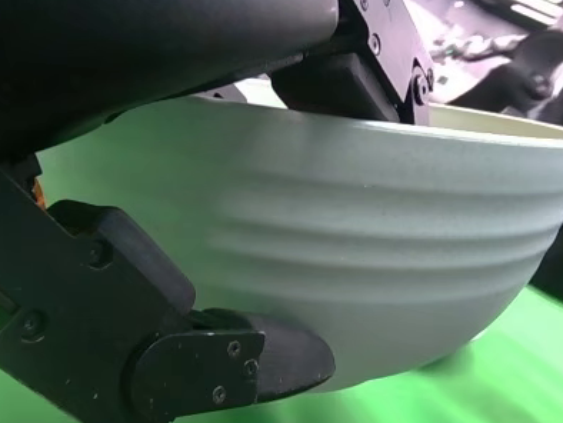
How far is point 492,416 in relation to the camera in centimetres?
40.7

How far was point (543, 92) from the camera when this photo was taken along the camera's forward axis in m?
2.043

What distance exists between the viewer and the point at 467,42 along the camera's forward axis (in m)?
2.549

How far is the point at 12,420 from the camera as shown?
24.7 centimetres

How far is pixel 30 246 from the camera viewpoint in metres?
0.066

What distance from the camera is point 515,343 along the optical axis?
539mm

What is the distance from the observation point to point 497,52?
247.7 centimetres

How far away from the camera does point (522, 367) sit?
0.499 m

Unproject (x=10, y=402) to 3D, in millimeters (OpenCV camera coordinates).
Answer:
(-114, 81, 254)

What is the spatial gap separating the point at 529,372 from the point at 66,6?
1.760ft

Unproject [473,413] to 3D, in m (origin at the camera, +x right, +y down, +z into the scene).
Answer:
(0.140, 0.147, 0.399)

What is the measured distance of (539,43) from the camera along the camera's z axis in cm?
197.6

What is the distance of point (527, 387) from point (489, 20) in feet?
18.404

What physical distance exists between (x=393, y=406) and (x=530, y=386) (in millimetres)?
179

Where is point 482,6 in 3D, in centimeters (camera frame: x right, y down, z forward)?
(199.3, -204.7, 534.0)

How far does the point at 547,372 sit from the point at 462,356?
0.374 ft
